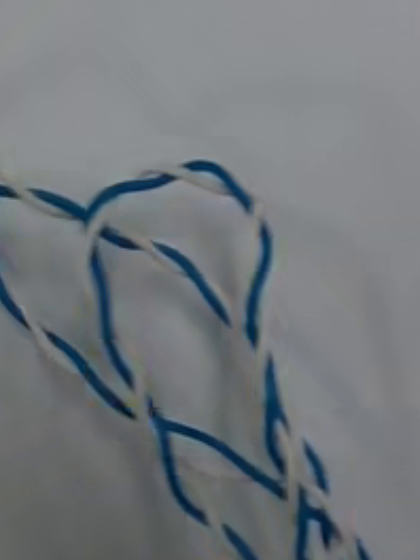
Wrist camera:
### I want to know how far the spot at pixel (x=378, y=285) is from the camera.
Approx. 9.7 cm.

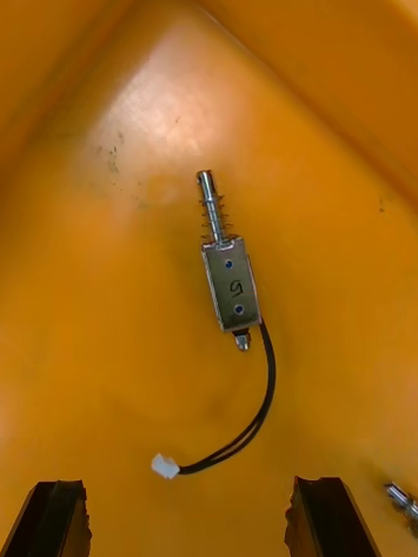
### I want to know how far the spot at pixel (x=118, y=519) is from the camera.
Approx. 17.7 cm.

